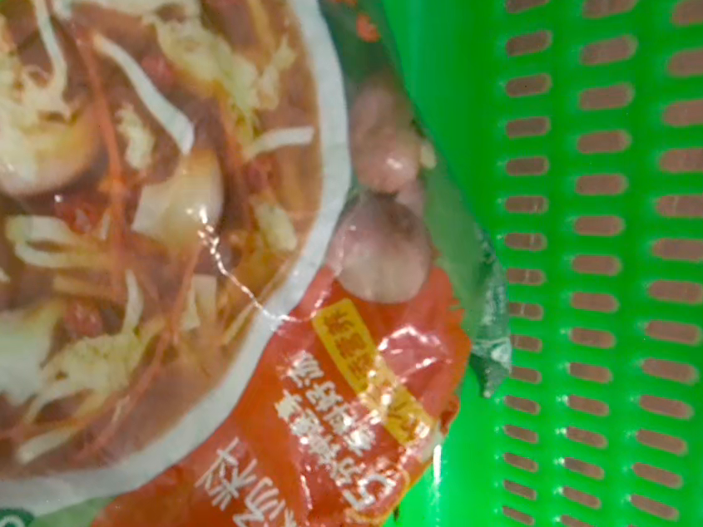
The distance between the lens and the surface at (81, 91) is 8.5 cm.
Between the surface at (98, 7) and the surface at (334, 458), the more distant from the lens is the surface at (334, 458).
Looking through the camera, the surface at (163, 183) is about 9.5 cm away.
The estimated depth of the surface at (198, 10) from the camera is 9.5 cm.
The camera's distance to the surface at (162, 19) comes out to 9.1 cm.
